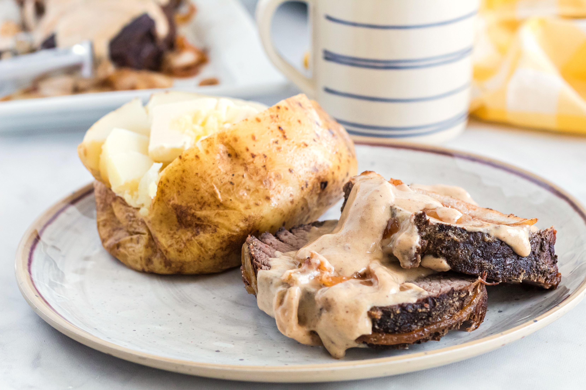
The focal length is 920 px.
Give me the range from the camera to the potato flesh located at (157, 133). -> 38.1 centimetres
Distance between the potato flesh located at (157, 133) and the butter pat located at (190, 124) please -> 1.4 centimetres
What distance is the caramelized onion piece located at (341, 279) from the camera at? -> 32.9 centimetres
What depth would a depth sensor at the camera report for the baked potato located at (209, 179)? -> 36.8 centimetres
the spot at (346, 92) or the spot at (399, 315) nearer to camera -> the spot at (399, 315)
